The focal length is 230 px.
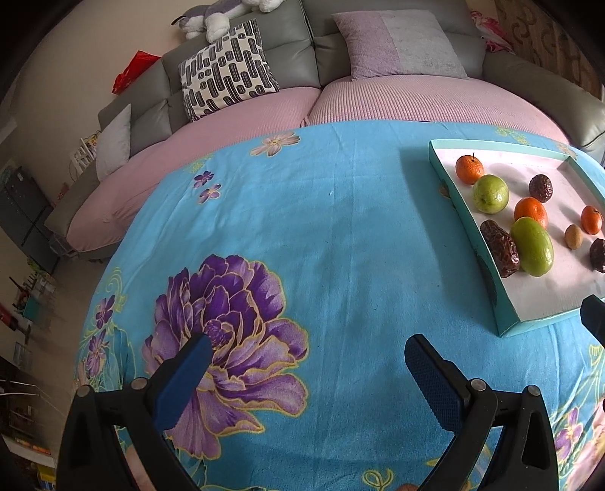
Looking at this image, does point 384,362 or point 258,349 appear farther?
point 258,349

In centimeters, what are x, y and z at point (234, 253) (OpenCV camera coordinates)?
(-7.2, -1.2, 22.2)

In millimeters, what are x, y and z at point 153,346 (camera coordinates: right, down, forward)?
(-151, 79, 182)

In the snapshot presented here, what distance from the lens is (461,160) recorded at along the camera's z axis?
187mm

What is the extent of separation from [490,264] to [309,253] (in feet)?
0.481

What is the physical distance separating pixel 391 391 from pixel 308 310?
83mm

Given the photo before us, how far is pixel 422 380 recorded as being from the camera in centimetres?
8.4

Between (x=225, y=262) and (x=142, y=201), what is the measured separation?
1.898 feet

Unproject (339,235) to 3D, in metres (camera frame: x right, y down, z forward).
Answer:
(0.029, -0.027, 0.203)

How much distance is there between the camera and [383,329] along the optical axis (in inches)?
5.74

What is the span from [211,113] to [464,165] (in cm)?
83.7

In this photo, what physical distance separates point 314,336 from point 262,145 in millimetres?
327

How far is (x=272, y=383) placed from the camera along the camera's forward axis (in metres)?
0.145

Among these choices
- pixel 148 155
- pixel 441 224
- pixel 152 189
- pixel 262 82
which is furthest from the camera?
pixel 148 155

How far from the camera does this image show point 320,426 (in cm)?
11.9

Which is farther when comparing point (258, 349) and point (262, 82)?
point (262, 82)

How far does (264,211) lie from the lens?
0.819 feet

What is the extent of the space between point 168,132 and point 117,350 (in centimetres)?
116.4

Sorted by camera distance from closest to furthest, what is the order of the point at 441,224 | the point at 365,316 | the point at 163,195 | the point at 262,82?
the point at 365,316
the point at 441,224
the point at 163,195
the point at 262,82

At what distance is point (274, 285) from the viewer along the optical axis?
18.8 centimetres

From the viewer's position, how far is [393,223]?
195mm

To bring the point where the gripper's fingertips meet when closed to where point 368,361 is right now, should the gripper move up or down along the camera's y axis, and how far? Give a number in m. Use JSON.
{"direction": "down", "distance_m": 0.027}

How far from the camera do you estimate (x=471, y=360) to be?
0.376 ft

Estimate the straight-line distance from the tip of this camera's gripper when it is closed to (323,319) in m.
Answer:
0.034

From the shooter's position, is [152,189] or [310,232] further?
[152,189]

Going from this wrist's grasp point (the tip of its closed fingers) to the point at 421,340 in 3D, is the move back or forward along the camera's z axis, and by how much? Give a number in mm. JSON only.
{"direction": "back", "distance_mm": 39}

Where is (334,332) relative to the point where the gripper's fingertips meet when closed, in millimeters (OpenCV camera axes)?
(19, 11, 24)
